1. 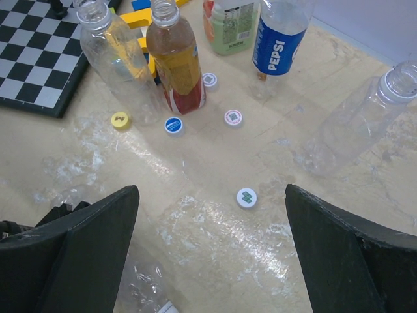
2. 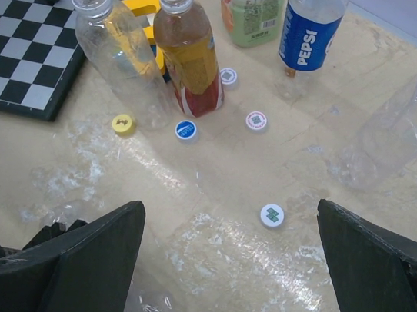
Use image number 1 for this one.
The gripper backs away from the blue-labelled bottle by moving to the left.
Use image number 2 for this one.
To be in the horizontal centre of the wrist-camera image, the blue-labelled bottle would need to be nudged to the left.
